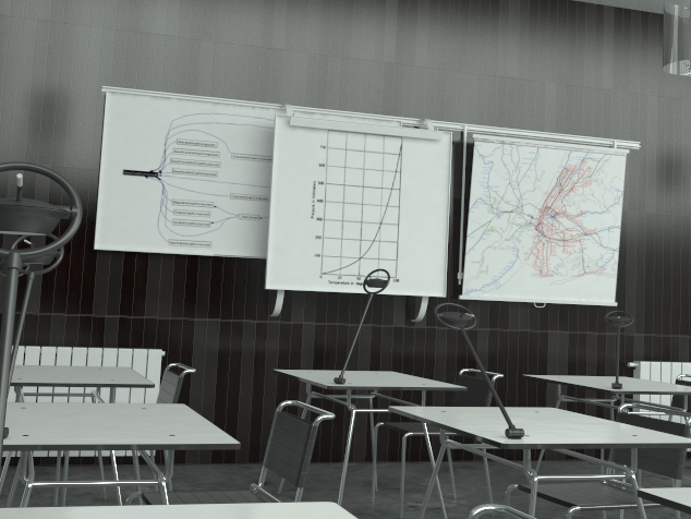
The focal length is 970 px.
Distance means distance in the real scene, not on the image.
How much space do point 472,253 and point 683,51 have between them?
7.24 feet

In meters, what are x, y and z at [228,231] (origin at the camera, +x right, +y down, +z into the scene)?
(-0.73, -0.17, 5.98)

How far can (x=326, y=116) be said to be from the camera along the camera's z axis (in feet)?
20.4

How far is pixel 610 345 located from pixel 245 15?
3.40 metres

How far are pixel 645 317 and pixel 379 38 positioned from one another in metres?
2.75

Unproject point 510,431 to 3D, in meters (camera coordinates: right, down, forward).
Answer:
(0.49, 0.50, 2.88)

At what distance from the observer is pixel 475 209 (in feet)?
21.1

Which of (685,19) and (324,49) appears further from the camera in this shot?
(324,49)

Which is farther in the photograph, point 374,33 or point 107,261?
point 374,33

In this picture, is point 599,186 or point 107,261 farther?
point 599,186

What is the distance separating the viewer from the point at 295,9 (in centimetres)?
625

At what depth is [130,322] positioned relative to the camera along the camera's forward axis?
5.81 m

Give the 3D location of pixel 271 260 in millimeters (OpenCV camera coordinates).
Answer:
(-447, 2, 5870)

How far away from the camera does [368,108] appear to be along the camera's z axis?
20.9ft

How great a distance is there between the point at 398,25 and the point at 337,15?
436mm

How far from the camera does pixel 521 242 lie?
6.56m

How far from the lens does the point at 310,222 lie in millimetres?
5957

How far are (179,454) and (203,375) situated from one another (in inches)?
19.3

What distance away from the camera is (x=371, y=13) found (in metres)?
6.42

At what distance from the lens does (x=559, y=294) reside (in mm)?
6684

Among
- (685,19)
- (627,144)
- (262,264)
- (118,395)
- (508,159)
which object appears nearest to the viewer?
(685,19)

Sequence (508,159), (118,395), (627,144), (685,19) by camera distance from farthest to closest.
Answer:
(627,144), (508,159), (118,395), (685,19)

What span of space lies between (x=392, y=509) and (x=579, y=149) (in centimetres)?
299
